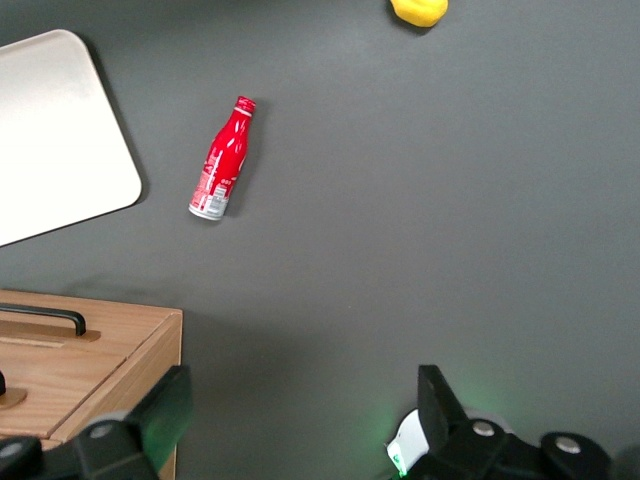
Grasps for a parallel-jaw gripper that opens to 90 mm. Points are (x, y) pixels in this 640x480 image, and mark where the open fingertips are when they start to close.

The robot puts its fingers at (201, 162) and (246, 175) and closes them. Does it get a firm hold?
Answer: Yes

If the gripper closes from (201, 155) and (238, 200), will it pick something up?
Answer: Yes

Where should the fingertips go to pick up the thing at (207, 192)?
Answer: [[205, 149], [249, 167]]

